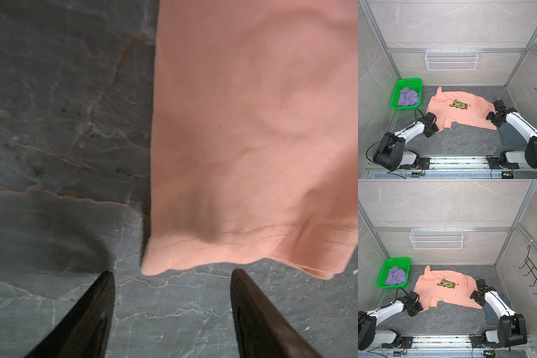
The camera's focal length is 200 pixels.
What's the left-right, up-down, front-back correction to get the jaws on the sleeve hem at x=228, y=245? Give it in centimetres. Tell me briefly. The fingertips need to go 3.2 centimetres to the right, 0.2 centimetres up and 2.1 centimetres forward.
